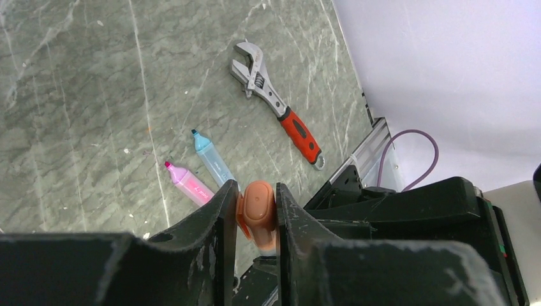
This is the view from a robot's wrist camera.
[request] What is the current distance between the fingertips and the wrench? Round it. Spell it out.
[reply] twenty-seven centimetres
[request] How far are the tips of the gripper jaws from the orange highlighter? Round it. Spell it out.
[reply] three centimetres
